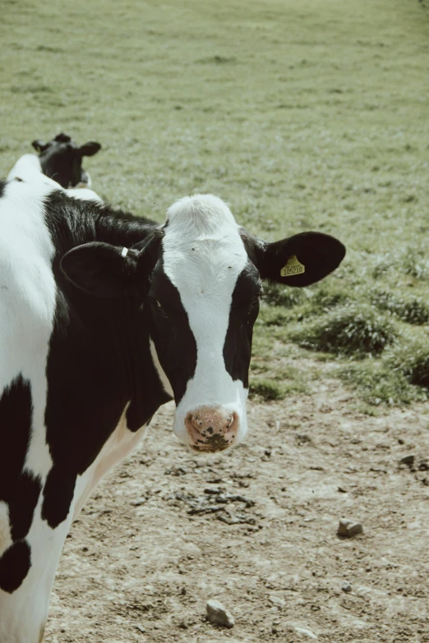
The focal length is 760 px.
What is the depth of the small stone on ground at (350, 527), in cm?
475.4
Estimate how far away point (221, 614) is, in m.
3.967
